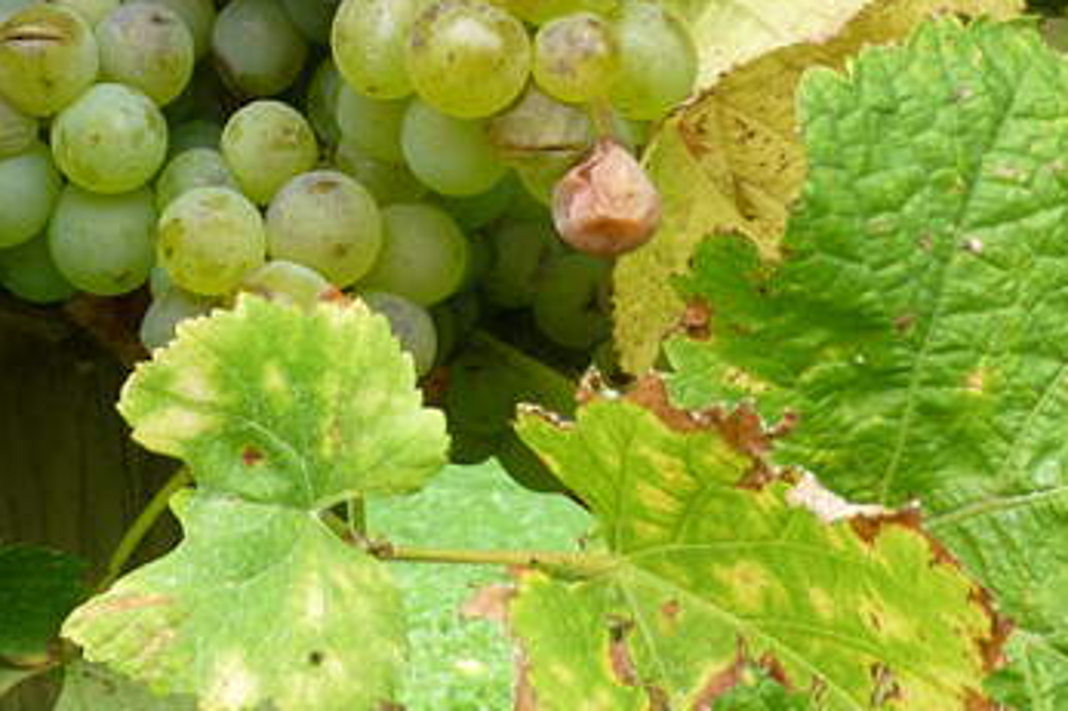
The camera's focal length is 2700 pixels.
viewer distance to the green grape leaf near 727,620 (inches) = 14.0
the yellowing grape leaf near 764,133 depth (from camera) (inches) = 16.4
